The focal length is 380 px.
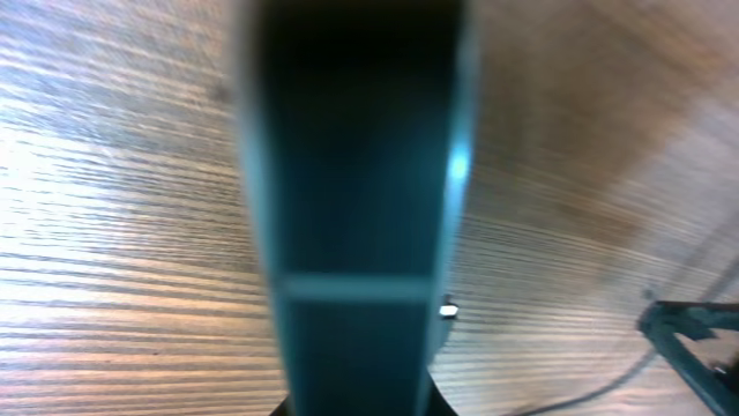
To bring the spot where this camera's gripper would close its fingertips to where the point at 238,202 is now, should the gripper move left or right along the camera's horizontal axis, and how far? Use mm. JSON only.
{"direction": "left", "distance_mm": 39}

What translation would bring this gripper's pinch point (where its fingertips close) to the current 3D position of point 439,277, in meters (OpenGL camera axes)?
(0.031, 0.003, -0.070)

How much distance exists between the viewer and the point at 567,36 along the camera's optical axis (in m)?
0.118

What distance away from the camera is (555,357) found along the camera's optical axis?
9.91 inches

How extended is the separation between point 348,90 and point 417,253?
0.075 metres

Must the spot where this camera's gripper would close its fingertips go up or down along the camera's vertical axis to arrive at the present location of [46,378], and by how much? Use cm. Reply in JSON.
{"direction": "down", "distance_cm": 2.5}

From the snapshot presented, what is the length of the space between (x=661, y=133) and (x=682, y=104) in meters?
0.013

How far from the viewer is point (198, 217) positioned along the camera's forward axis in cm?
11.3

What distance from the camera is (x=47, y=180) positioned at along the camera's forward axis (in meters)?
0.094

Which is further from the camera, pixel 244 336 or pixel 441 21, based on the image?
pixel 244 336

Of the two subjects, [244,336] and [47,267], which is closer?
[47,267]

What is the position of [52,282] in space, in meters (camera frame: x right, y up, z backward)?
(-0.094, -0.022, -0.110)

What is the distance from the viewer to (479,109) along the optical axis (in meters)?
0.123

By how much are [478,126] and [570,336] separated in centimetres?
18.5

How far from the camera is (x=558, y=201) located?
16.1 centimetres

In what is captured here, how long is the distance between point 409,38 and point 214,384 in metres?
0.154

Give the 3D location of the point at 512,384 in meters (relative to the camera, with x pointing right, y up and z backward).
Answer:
(0.097, -0.119, -0.253)

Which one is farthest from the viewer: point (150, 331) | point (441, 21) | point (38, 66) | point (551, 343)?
point (551, 343)

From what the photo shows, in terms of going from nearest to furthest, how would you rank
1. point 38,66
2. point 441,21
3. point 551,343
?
point 38,66, point 441,21, point 551,343

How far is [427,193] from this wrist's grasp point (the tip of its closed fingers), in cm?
6.3

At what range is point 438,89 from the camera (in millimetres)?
116

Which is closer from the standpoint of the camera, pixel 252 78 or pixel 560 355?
pixel 252 78

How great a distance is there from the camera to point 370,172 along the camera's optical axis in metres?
0.125

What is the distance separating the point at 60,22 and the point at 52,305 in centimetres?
8.4

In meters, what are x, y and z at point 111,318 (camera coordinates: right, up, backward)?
(-0.086, -0.036, -0.123)

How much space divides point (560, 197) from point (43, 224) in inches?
7.10

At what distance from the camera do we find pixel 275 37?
93mm
